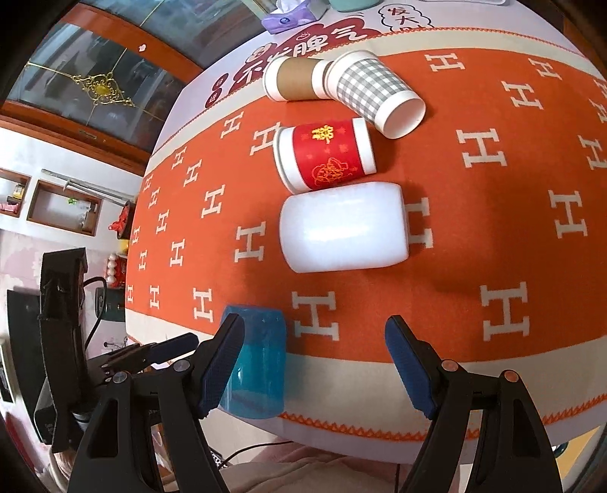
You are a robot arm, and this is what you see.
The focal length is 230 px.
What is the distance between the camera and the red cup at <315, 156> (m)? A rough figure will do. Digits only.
0.18
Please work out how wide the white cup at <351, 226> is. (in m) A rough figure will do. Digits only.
0.06
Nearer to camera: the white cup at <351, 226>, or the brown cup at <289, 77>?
white cup
